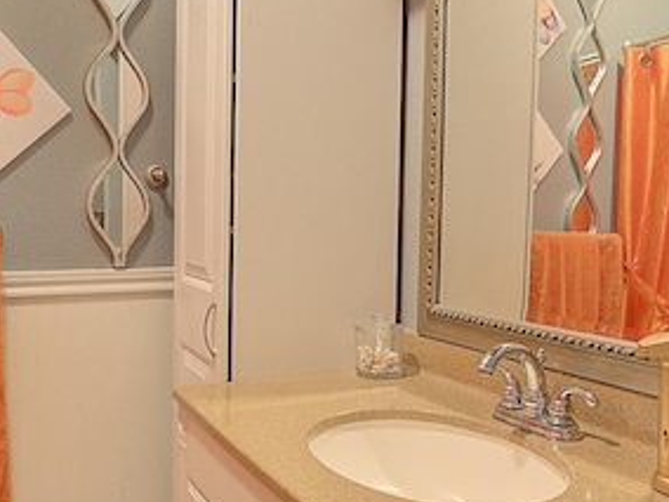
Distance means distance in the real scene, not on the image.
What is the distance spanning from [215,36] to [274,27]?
0.40 ft

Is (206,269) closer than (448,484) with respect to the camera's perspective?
No

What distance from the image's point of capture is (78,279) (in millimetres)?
1429

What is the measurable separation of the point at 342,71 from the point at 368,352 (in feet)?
1.95

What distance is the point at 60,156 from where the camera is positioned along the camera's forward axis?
1397mm

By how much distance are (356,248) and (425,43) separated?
45 centimetres

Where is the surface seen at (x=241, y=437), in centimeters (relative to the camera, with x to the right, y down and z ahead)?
(-15, 29, 93)

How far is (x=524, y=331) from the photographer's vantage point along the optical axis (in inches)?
44.2

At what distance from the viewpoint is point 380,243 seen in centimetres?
137

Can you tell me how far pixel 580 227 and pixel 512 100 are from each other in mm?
261

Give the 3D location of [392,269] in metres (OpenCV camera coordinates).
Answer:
(0.11, 0.04, 1.38)

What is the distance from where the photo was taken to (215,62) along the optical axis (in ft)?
3.97

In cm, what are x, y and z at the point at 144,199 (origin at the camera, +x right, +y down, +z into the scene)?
(-51, -14, 152)

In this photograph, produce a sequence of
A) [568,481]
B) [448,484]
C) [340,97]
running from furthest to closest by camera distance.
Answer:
[340,97] → [448,484] → [568,481]

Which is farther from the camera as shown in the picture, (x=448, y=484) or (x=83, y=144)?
(x=83, y=144)

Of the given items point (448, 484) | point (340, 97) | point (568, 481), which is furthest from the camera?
point (340, 97)

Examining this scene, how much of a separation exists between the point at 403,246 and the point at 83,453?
962 mm

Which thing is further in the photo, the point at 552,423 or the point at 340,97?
the point at 340,97

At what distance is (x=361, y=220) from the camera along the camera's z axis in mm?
1336

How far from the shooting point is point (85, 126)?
4.69 feet

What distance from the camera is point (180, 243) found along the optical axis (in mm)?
1453

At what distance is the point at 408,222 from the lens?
1.38m

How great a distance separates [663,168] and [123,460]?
1.35m
